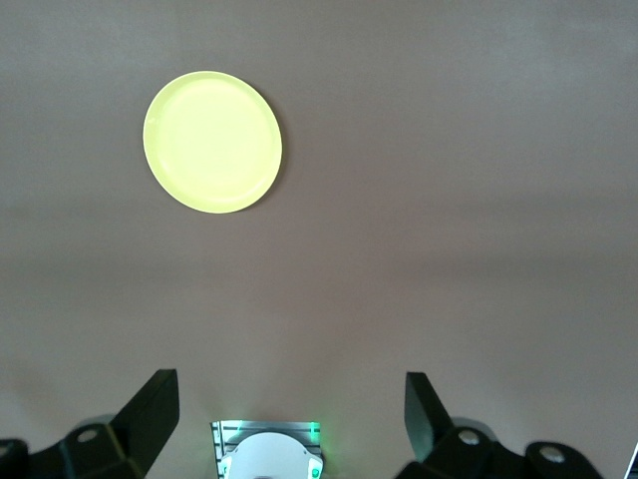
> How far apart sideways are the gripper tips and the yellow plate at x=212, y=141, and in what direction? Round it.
13 cm to the left.
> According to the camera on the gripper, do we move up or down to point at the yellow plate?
Up.
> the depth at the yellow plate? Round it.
Approx. 53 cm.
